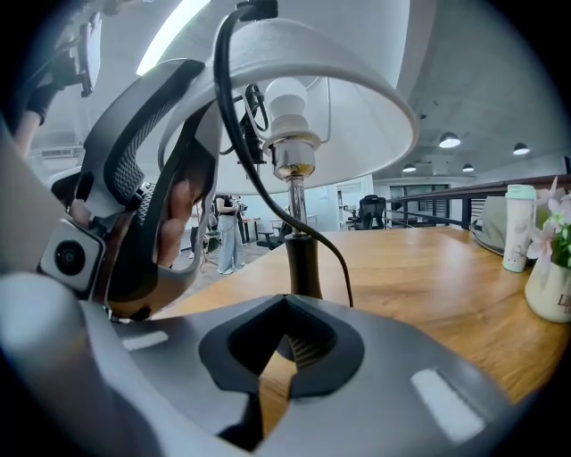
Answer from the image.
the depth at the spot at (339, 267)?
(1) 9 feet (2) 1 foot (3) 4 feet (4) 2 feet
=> (2)
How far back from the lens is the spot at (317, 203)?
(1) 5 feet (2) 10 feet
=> (2)
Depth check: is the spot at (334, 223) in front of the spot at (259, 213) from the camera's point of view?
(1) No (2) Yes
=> (2)
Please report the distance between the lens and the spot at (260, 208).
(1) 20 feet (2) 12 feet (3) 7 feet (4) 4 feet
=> (2)
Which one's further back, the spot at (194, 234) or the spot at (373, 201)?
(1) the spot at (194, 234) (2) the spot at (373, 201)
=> (1)
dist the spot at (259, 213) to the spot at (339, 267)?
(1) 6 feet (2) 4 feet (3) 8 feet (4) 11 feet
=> (4)
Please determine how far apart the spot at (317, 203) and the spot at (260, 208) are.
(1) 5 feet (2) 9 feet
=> (1)
